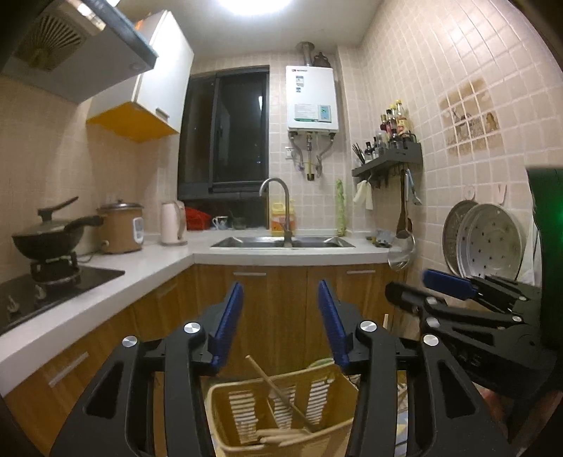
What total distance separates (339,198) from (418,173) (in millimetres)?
661

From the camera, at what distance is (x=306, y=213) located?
4.812ft

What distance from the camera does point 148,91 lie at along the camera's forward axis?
2.367ft

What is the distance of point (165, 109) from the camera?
3.046 ft

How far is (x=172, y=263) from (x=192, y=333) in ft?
2.442

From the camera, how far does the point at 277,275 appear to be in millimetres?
925

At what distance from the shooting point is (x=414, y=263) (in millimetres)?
878

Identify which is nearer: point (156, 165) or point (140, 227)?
point (140, 227)

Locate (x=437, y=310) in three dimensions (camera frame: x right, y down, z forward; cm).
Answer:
(8.9, 4.5, 9.4)

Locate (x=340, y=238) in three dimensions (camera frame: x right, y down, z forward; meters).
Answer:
(0.369, 0.034, 1.333)

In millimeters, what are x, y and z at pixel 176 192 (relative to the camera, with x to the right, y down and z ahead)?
(-789, -307, 1461)

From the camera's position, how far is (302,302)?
945mm

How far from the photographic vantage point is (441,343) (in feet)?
0.197

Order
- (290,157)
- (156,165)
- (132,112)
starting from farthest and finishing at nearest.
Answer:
(290,157)
(156,165)
(132,112)

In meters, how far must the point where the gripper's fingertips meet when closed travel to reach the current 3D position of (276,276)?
0.810

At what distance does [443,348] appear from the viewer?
2.27 inches

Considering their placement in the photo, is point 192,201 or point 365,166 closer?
point 365,166

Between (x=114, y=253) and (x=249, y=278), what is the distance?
665 millimetres

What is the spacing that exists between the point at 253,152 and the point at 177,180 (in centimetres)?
61.3

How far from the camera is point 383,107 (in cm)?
104.6

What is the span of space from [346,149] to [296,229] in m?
0.670

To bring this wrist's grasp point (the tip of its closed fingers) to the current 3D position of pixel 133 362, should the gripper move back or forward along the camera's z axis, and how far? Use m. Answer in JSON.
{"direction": "back", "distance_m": 0.077}

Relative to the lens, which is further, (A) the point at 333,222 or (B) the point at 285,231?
(A) the point at 333,222

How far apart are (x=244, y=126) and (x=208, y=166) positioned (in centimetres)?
40.8

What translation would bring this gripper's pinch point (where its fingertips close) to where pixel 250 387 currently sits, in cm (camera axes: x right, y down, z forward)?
(-2.9, 10.5, 2.8)

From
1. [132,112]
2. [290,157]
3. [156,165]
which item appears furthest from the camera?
[290,157]

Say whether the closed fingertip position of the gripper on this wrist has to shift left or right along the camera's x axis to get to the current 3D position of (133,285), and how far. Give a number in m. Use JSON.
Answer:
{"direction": "left", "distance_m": 0.403}
